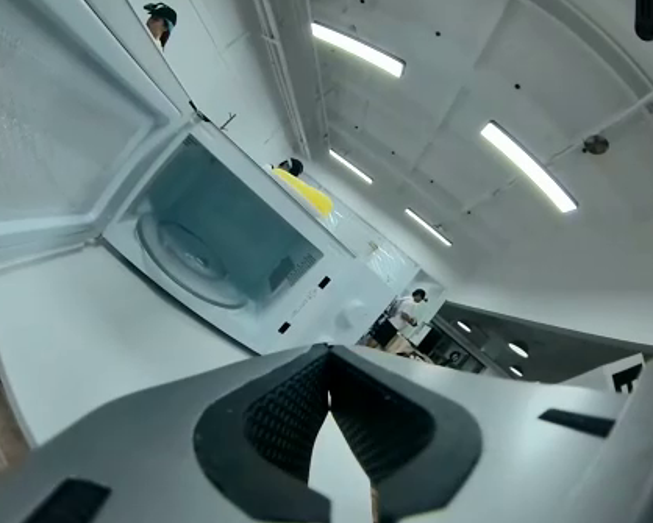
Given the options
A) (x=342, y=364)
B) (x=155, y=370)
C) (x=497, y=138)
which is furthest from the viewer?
(x=497, y=138)

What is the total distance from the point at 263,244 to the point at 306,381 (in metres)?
0.52

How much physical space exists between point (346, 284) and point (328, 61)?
4.34 metres

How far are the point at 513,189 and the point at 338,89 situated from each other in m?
3.44

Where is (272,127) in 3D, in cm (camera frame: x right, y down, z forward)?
(-118.0, -286.8, 447.5)

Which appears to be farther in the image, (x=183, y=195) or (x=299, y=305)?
(x=183, y=195)

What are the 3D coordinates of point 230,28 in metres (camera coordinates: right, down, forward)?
(-1.370, -3.168, 2.179)

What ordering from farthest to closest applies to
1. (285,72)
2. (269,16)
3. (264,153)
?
1. (264,153)
2. (285,72)
3. (269,16)

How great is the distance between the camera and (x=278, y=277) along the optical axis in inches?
19.03

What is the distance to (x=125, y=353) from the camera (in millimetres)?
199

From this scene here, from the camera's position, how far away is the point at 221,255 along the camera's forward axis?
0.56m

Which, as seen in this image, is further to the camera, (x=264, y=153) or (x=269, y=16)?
(x=264, y=153)

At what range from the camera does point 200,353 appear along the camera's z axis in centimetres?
30.1

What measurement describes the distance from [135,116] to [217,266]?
356 mm

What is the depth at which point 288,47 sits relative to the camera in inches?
106.59

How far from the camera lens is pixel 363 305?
0.37 meters

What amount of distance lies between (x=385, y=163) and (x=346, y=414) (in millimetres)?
5197

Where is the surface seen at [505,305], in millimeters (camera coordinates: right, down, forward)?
(3419, 940, 3924)

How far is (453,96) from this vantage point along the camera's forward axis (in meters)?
2.36

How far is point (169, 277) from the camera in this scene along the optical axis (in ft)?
0.97

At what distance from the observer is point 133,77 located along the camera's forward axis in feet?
0.40

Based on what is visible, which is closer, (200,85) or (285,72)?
(200,85)

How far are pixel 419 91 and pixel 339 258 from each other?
11.508 ft
